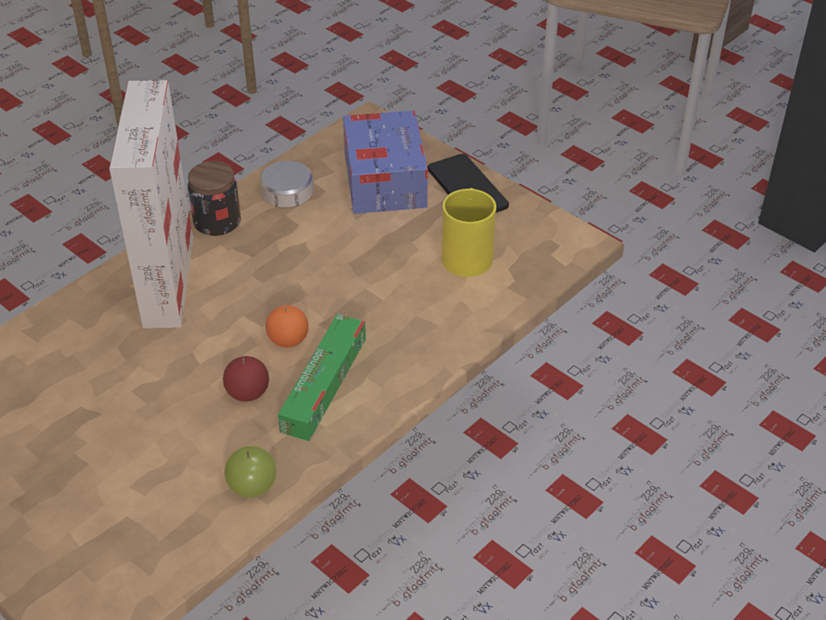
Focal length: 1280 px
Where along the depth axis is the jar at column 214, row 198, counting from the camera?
Approx. 1.95 meters

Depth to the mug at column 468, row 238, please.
Approx. 1.88 meters

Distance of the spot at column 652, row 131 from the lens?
Approx. 3.53 meters

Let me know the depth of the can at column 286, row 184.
Approx. 2.04 meters

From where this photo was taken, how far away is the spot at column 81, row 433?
Approx. 1.72 meters

